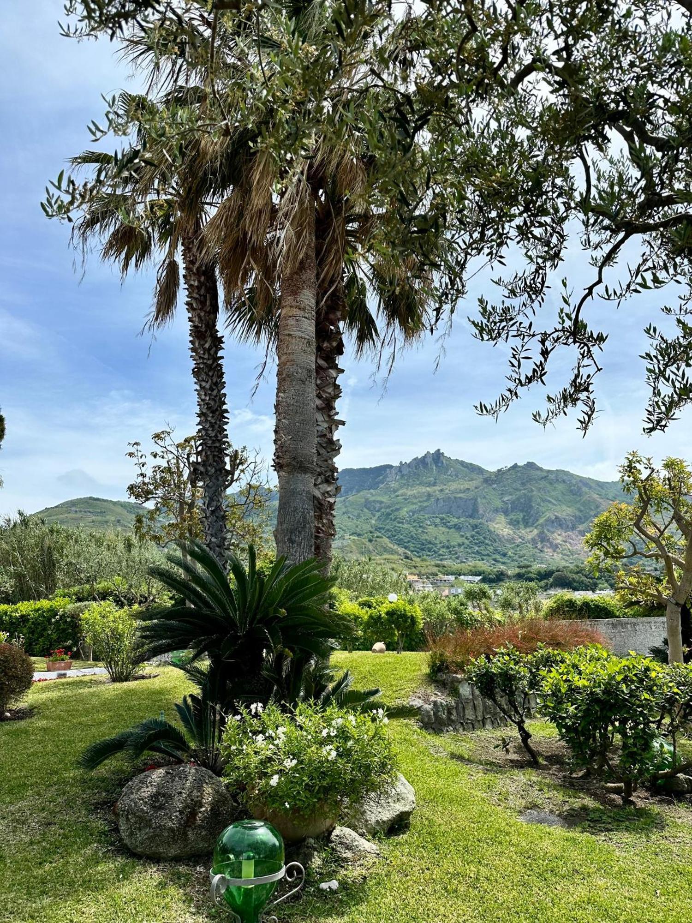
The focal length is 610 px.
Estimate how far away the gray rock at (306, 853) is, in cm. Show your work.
Opposite edges: (315, 838), (315, 872)
True size ≈ 24.9 cm
Size in the image = 872 − 838 = 34 px
Distance from the camera = focal length × true size / size in the image = 610 × 24.9 / 34 = 446.7 cm
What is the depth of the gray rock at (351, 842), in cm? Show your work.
Opposite edges: (333, 829), (377, 857)
True size ≈ 39.6 cm
Size in the image = √((377 − 333)² + (857 − 829)²) = 52 px
Distance from the camera = focal length × true size / size in the image = 610 × 39.6 / 52 = 464.5 cm
